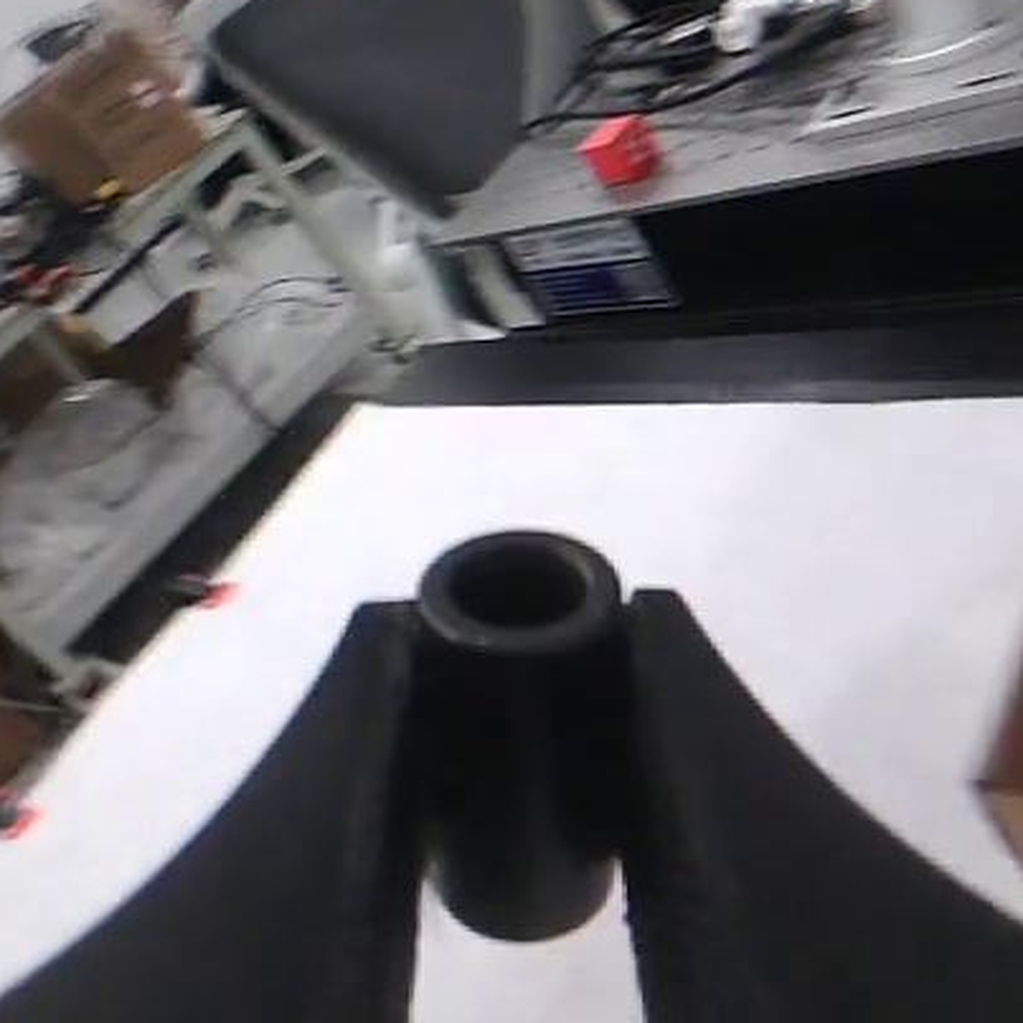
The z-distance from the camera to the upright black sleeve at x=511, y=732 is 10cm.
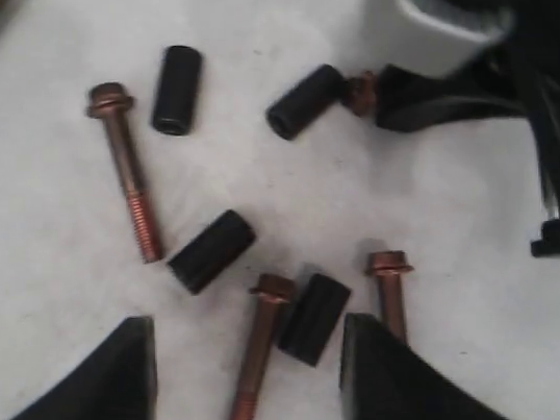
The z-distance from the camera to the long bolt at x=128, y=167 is 21cm.
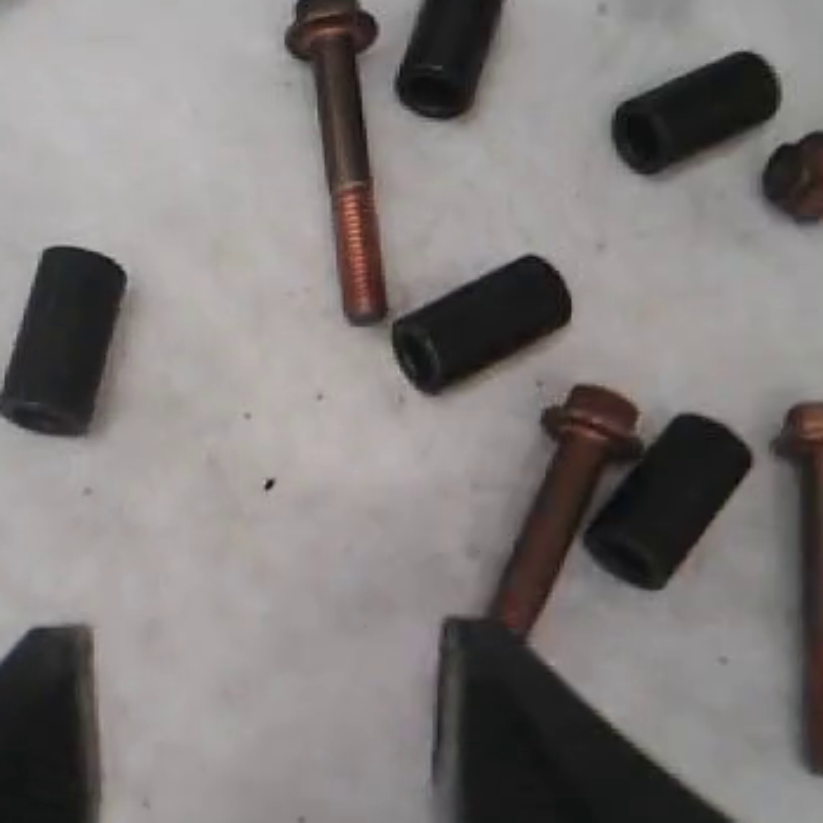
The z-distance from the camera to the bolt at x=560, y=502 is 22cm.
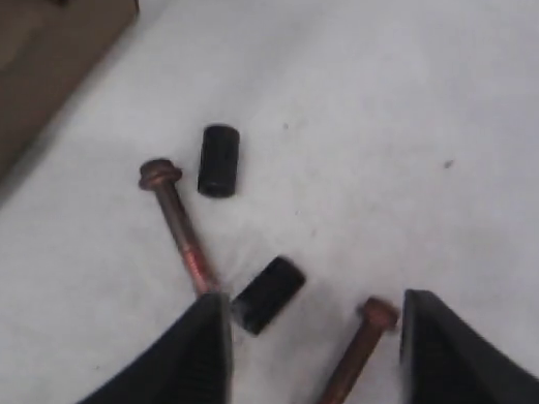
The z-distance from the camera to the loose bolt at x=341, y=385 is 20cm.
